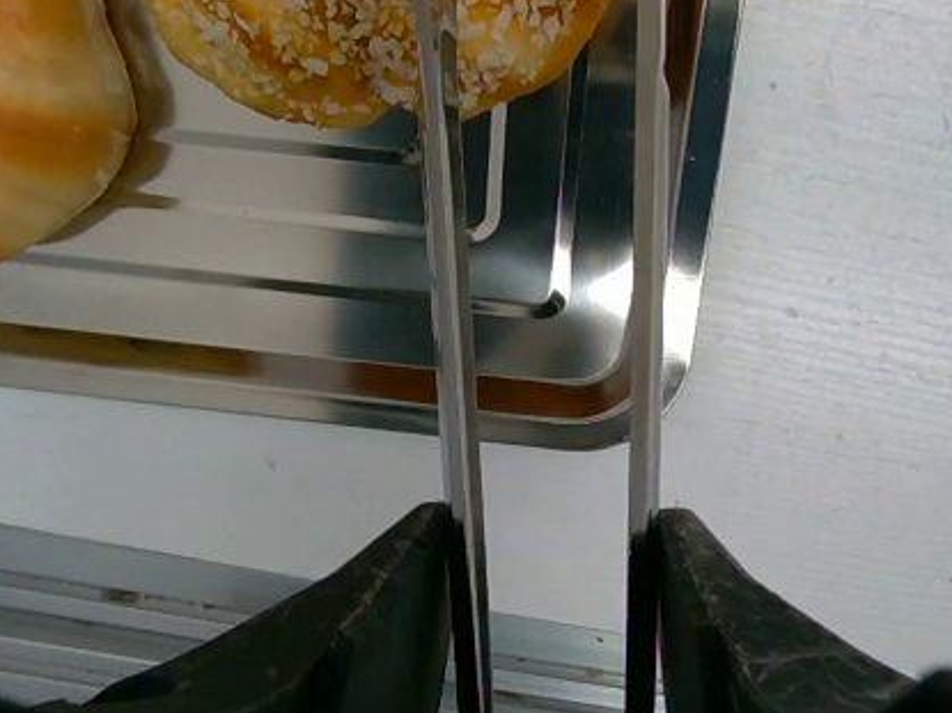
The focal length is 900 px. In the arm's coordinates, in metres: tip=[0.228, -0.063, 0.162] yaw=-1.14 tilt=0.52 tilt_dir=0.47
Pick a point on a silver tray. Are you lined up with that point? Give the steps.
Silver tray: at (244, 278)
Spot straight below the gripper: (586, 309)
Error right in the picture: about -0.112 m
Error up in the picture: about 0.010 m
Picture right, in the arm's axes = (cos(yaw), sin(yaw)) = (cos(-1.14), sin(-1.14)) = (0.418, -0.909)
Picture up, in the arm's axes = (-sin(yaw), cos(yaw)) = (0.909, 0.418)
Move = error right * picture right + error up * picture up = -0.112 * (0.418, -0.909) + 0.010 * (0.909, 0.418) = (-0.038, 0.106) m
Goal = tip + move = (0.228, -0.063) + (-0.038, 0.106) = (0.190, 0.043) m
Distance to move = sqrt((-0.038)^2 + 0.106^2) = 0.113 m
Lined up (within 0.02 m)? 0.113 >= 0.02, so no
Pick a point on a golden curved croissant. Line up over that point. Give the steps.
Golden curved croissant: at (14, 140)
Spot straight below the gripper: (586, 309)
Error right in the picture: about -0.154 m
Error up in the picture: about 0.055 m
Picture right, in the arm's axes = (cos(yaw), sin(yaw)) = (cos(-1.14), sin(-1.14)) = (0.418, -0.909)
Picture up, in the arm's axes = (-sin(yaw), cos(yaw)) = (0.909, 0.418)
Move = error right * picture right + error up * picture up = -0.154 * (0.418, -0.909) + 0.055 * (0.909, 0.418) = (-0.014, 0.163) m
Goal = tip + move = (0.228, -0.063) + (-0.014, 0.163) = (0.214, 0.100) m
Distance to move = sqrt((-0.014)^2 + 0.163^2) = 0.164 m
Already lined up (within 0.02 m)? 0.164 >= 0.02, so no
